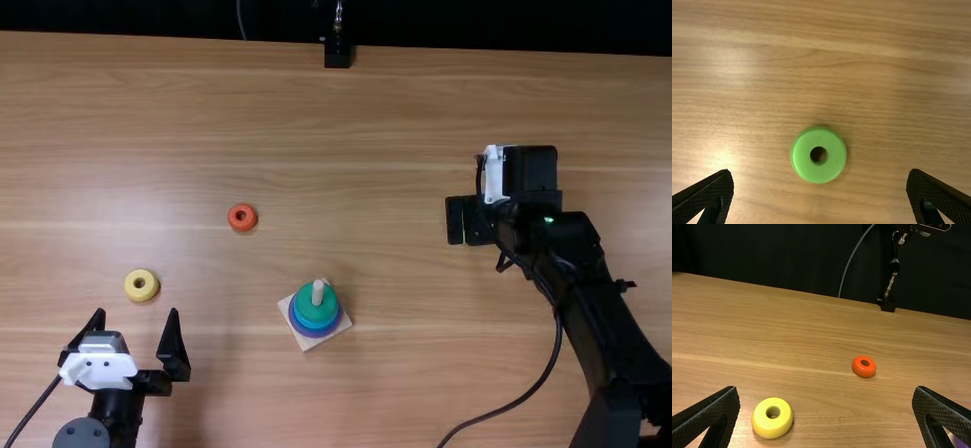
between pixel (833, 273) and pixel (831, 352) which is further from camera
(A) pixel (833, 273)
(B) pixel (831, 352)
A
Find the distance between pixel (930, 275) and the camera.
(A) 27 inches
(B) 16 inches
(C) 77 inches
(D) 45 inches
A
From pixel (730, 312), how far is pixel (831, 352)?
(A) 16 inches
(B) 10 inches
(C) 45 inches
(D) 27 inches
B
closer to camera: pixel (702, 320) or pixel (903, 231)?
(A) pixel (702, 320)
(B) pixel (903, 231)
A
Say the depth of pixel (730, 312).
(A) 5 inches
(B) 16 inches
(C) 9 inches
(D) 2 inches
B
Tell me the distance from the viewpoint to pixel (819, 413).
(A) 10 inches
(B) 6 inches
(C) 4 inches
A
